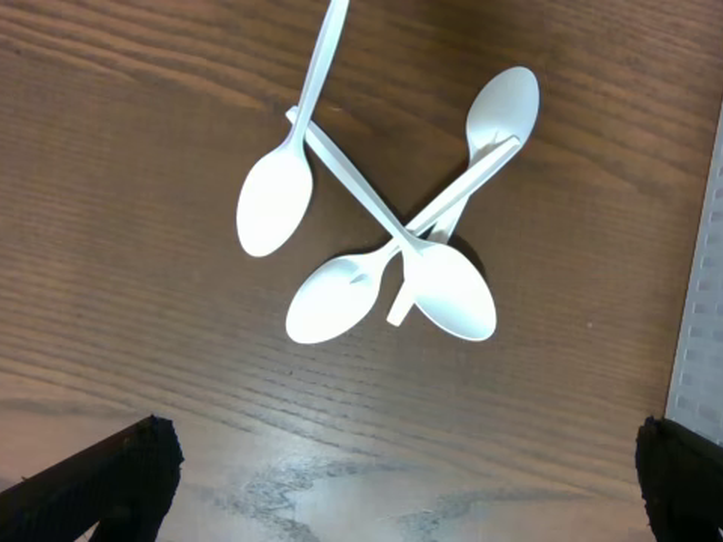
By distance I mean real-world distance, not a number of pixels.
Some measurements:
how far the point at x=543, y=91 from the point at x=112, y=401 30.5 centimeters
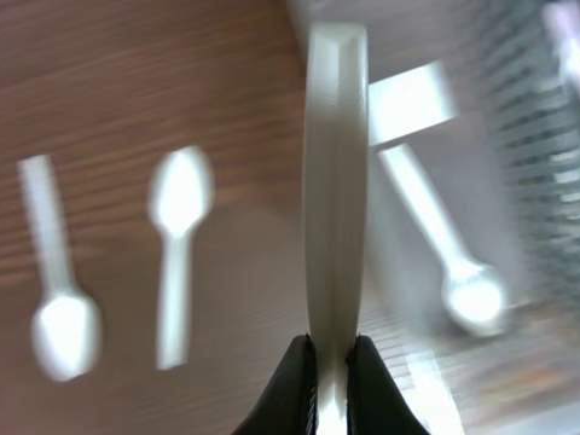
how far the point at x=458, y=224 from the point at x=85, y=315 29.4 centimeters
